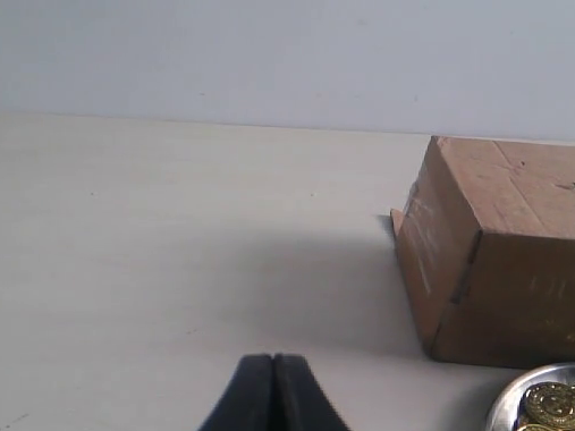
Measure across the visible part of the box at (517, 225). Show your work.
Physical span: about 16.3 cm
Endpoints: (517, 143), (517, 366)
Apparent span = 366 - 143 = 223 px
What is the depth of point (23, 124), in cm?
63.0
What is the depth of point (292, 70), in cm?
64.3
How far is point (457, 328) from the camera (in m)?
0.35
